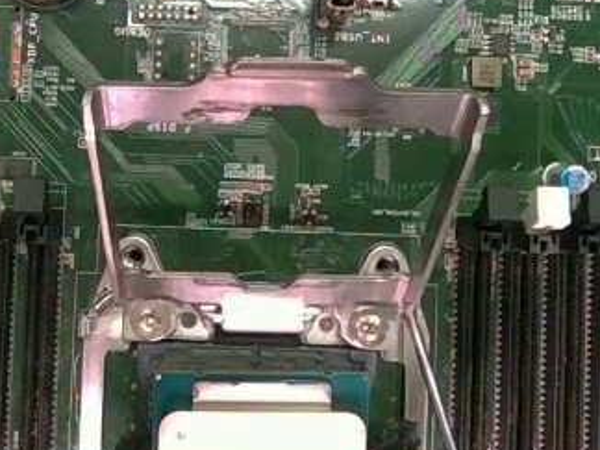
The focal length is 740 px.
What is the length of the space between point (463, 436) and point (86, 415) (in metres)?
0.083

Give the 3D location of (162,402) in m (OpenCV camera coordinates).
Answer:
(-0.029, 0.037, 0.155)

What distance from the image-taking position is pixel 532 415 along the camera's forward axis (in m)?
0.171

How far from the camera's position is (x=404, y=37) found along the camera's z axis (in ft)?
0.552

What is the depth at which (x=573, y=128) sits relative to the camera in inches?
6.84

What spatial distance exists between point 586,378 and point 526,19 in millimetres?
81

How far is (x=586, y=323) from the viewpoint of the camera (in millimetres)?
170

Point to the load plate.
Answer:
(286, 99)

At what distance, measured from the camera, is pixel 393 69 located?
0.168 meters

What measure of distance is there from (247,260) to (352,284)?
2.4 cm

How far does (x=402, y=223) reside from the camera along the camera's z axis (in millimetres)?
170

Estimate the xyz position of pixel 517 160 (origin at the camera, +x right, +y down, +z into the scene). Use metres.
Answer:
(0.049, -0.015, 0.172)

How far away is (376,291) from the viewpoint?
164mm

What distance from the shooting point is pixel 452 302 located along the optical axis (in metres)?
0.170
